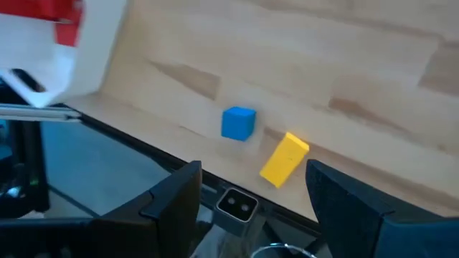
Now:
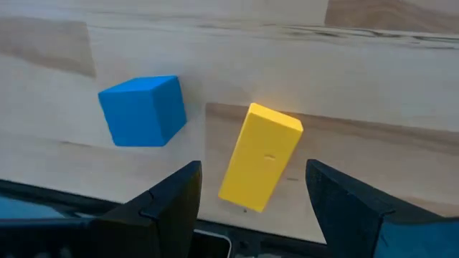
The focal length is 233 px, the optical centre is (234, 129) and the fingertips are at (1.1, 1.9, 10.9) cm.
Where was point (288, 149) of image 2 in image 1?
[299, 158]
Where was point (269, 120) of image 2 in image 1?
[294, 142]
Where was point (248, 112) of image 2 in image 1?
[285, 136]
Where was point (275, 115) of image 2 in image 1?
[297, 140]
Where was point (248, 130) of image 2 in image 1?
[283, 144]
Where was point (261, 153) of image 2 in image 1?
[287, 156]
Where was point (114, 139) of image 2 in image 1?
[222, 133]
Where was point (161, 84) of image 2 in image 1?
[251, 114]
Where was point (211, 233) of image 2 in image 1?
[249, 195]
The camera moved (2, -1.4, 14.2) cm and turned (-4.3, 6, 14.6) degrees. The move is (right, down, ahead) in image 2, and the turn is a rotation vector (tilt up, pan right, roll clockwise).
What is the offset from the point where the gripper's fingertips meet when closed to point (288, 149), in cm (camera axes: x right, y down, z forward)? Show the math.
Match in image 1: (299, 158)
Lens distortion: small
Corrected for the turn = (299, 158) rotated by (4.3, -6, -14.6) degrees = (276, 126)
Disparity in y = 126 − 149 = -23 px
Pixels from centre = 126 − 129 = -3 px
Depth = (focal length × move down − pixels from centre × move ahead) ÷ disparity = (233 × (-1.4) − (-3) × 14.2) ÷ (-23) = (-326.2 − (-42.6)) ÷ (-23) = -283.6 ÷ (-23) = 12.3 cm
Right of the camera = (x − centre x) × depth ÷ focal length = (288 − 234) × 12.3 ÷ 233 = 2.9 cm
Down from the camera = (y − centre y) × depth ÷ focal length = (149 − 129) × 12.3 ÷ 233 = 1.1 cm
From the fingertips = (right, down, depth) − fingertips = (2.9, 1.1, 12.3) − (1.1, 1.9, 10.9) = (1.8, -0.8, 1.4) cm
Between the fingers? no
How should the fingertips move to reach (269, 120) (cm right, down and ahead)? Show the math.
Match in image 1: (294, 142)
Lens distortion: small
Corrected for the turn = (294, 142) rotated by (4.3, -6, -14.6) degrees = (268, 112)
Disparity in y = 112 − 120 = -8 px, too small to triangulate
Depth ≈ 11.6 cm
Right of the camera = (x − centre x) × depth ÷ focal length = (269 − 234) × 11.6 ÷ 233 = 1.7 cm
Down from the camera = (y − centre y) × depth ÷ focal length = (120 − 129) × 11.6 ÷ 233 = -0.4 cm
From the fingertips = (right, down, depth) − fingertips = (1.7, -0.4, 11.6) − (1.1, 1.9, 10.9) = (0.6, -2.3, 0.7) cm
Between the fingers? no
